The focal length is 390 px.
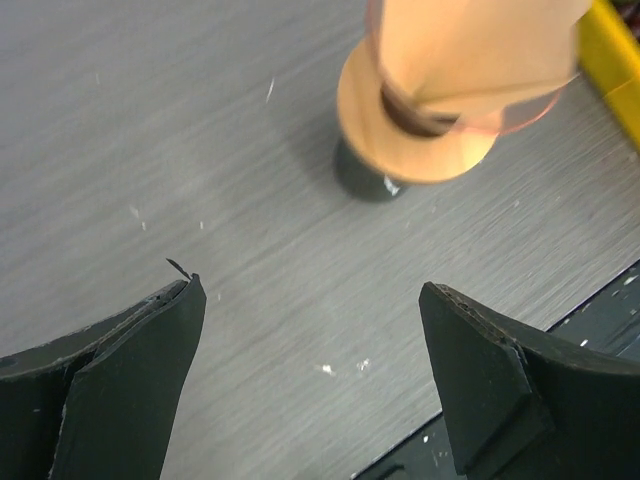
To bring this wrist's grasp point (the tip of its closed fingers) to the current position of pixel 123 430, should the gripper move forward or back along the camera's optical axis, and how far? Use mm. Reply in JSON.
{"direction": "back", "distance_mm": 59}

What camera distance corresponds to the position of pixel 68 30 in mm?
399

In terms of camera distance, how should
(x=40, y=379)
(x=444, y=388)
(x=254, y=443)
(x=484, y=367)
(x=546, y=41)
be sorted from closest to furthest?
1. (x=40, y=379)
2. (x=484, y=367)
3. (x=444, y=388)
4. (x=546, y=41)
5. (x=254, y=443)

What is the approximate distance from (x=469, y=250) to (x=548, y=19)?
9.65 inches

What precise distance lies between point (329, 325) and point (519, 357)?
1.035 feet

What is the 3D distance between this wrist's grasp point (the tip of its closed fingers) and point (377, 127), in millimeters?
158

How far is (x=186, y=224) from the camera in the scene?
1.269 feet

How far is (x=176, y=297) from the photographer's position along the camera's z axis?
0.412ft

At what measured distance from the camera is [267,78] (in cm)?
41.4

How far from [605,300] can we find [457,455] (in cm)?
40.7

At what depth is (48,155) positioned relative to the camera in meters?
0.382

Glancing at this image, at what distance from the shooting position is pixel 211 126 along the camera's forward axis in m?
0.401

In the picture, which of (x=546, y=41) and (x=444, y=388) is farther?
(x=546, y=41)

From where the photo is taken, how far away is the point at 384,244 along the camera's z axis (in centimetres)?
40.4

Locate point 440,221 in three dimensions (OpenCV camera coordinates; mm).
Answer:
(126, -22, 413)

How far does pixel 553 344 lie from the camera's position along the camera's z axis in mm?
85

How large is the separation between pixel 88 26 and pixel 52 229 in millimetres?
214

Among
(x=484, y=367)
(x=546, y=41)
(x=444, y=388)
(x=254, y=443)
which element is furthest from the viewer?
(x=254, y=443)

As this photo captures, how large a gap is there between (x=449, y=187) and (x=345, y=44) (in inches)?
7.60

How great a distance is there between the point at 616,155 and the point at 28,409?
1.826 feet

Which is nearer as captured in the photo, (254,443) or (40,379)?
(40,379)

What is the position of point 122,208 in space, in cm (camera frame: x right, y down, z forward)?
(-19.4, -3.3, 38.2)

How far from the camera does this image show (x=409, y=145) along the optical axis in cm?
26.8

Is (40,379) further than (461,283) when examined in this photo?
No

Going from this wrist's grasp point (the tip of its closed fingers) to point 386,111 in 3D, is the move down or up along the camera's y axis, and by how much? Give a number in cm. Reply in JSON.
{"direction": "up", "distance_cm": 10.8}

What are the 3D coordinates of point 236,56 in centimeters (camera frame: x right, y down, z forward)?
(-8.9, -19.6, 41.3)

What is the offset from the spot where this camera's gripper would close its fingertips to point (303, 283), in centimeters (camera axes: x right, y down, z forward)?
(-1.4, 2.3, 24.2)
